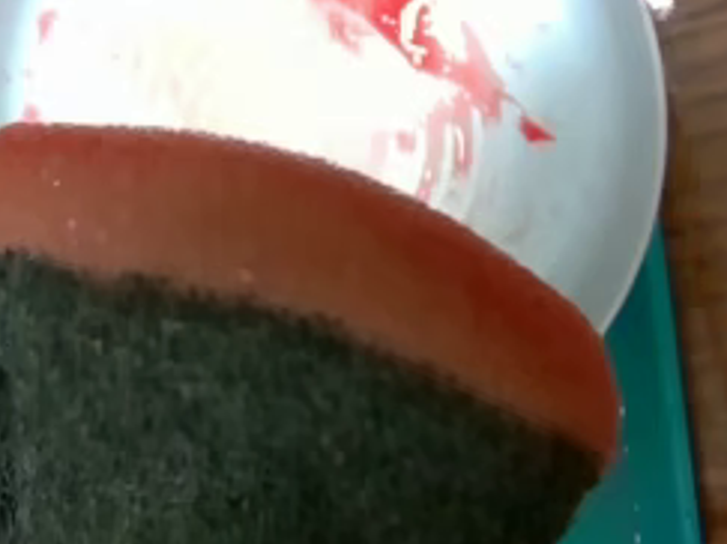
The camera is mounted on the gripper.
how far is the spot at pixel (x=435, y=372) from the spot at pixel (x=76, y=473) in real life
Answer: 2.7 centimeters
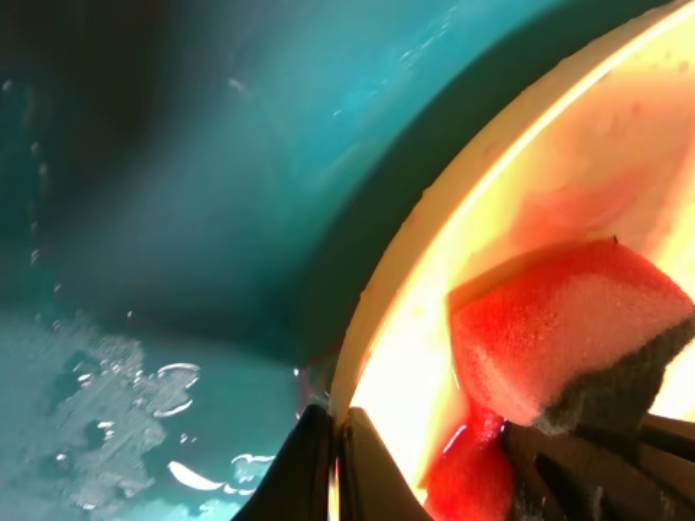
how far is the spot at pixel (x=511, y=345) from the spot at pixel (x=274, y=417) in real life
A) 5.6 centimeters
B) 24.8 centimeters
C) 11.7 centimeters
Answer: A) 5.6 centimeters
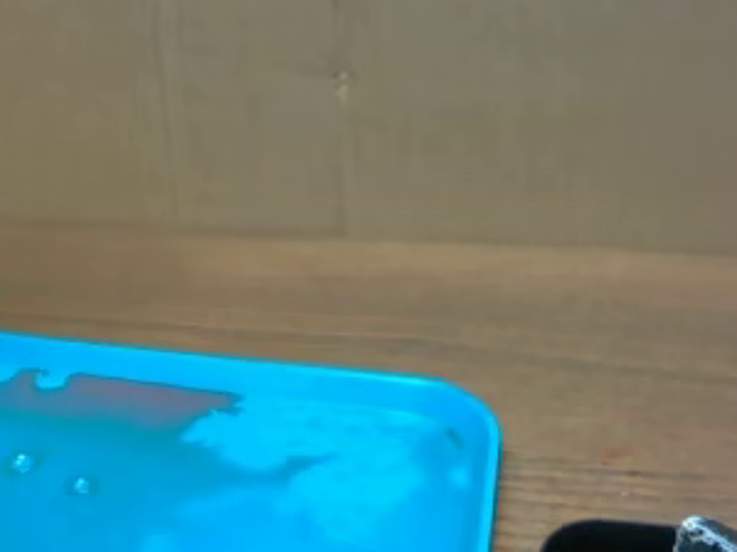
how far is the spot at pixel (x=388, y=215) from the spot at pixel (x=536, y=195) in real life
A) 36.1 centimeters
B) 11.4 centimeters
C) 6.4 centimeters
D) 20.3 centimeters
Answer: B) 11.4 centimeters
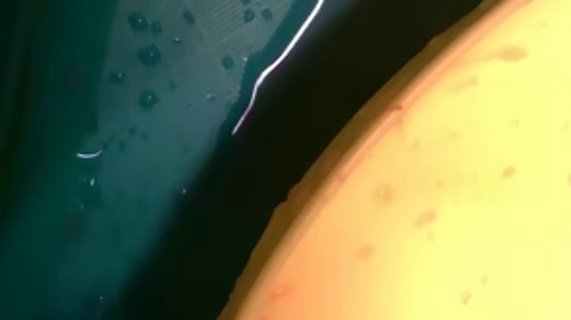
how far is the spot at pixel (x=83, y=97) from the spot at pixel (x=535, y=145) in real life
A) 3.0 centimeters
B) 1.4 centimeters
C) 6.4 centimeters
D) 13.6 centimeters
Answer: C) 6.4 centimeters
